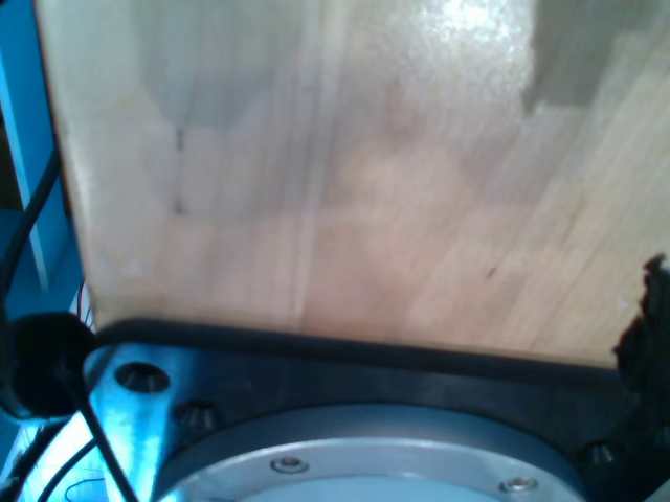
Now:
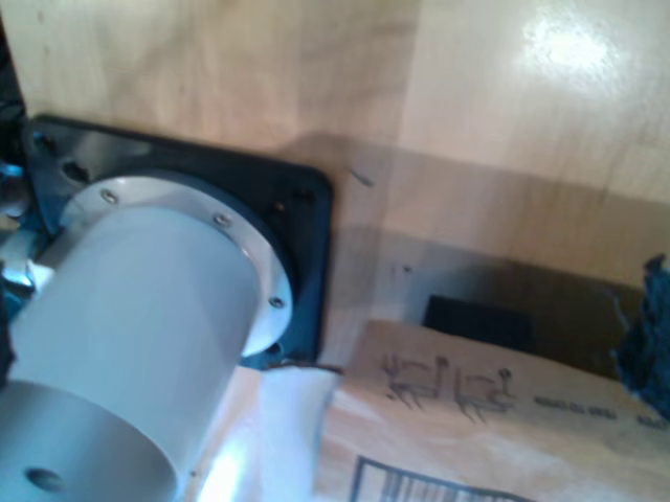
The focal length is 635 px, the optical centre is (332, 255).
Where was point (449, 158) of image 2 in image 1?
out of view
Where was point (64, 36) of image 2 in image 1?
[235, 182]
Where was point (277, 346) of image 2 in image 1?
out of view
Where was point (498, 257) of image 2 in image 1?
out of view
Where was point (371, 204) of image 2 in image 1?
out of view
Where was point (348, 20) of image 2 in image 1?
out of view
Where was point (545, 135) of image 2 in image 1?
out of view
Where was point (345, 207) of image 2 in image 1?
out of view
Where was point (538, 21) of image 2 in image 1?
out of view
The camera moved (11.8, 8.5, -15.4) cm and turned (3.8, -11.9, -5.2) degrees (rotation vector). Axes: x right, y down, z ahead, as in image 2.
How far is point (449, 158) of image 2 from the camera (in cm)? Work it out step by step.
Same point in image 1: out of view, so can't triangulate
Depth by eye ≈ 26.3 cm
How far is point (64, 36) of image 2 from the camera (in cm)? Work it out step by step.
Same point in image 1: (235, 182)
Lens distortion: small
With the camera's turn undone = (235, 182) rotated by (-3.8, 11.9, 5.2) degrees = (373, 223)
Parallax in x = 373 - 64 = 309 px
Pixels from centre = 373 - 332 = 41 px
Depth = (focal length × move right - pixels from centre × move ahead) / parallax = (635 × 11.8 - 41 × (-15.4)) / 309 = (7493 - (-631.4)) / 309 = 8124.4 / 309 = 26.3 cm
